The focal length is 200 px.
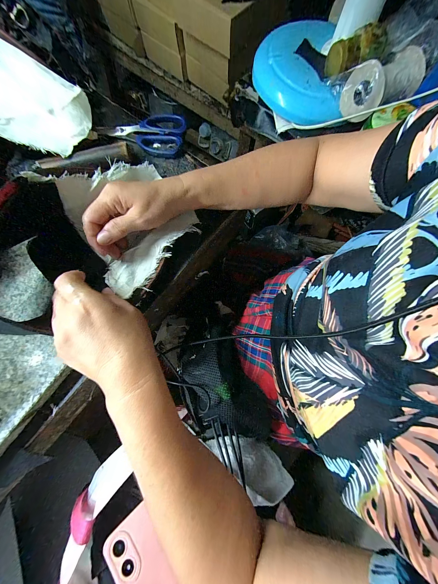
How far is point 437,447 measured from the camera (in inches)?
5.00

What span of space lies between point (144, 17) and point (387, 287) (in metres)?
1.128

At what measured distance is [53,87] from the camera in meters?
0.277

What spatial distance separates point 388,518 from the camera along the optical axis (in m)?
0.134

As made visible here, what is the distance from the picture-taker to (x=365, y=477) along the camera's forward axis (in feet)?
0.537

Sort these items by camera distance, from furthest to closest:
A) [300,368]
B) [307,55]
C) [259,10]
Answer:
[259,10]
[307,55]
[300,368]

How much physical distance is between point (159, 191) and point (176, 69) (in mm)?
877

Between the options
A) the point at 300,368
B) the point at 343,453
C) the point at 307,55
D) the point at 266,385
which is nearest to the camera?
the point at 343,453

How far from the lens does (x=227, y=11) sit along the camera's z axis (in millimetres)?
494

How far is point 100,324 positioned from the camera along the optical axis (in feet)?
0.565

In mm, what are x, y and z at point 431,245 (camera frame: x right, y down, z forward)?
(173, -38, 162)

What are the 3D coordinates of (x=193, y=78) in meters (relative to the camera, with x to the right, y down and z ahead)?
(-0.091, -0.776, 0.720)

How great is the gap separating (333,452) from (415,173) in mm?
263

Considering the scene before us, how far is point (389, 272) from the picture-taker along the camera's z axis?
190 millimetres

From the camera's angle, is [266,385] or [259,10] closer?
[266,385]

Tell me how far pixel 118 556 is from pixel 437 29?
959mm

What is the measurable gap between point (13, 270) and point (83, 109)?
26.5 cm

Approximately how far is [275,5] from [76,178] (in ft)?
2.778

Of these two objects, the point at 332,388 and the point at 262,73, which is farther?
the point at 262,73

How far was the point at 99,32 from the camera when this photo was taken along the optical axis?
33.36 inches

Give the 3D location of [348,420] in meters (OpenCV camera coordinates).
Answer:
(0.120, 0.118, 0.182)

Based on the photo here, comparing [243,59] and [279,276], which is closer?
[279,276]

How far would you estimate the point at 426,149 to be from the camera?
164 mm
